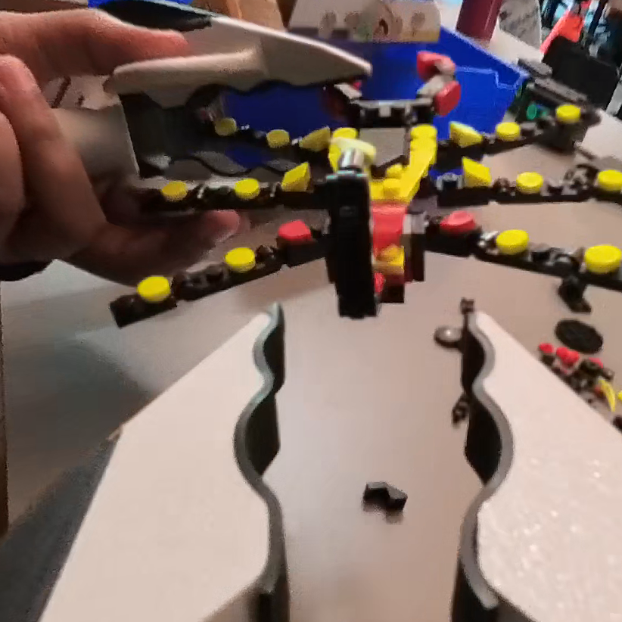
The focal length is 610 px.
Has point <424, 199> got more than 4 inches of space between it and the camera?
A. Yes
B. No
A. Yes
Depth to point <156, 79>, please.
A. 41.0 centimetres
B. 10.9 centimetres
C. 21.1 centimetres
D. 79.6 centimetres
C. 21.1 centimetres
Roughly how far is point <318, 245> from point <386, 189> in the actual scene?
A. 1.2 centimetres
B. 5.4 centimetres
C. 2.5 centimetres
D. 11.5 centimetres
C. 2.5 centimetres
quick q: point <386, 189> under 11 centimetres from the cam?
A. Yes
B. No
B. No
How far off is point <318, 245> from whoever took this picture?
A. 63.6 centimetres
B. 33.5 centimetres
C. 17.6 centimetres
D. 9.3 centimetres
C. 17.6 centimetres
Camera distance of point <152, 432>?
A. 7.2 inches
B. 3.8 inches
B. 3.8 inches
